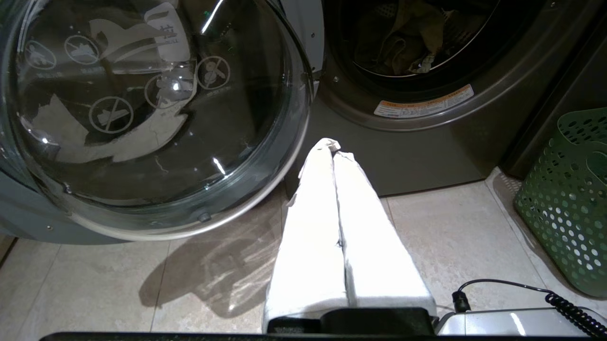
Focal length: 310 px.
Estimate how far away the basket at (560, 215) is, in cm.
78.0
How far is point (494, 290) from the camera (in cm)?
77.9
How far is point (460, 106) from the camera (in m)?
0.748
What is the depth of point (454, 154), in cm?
85.5
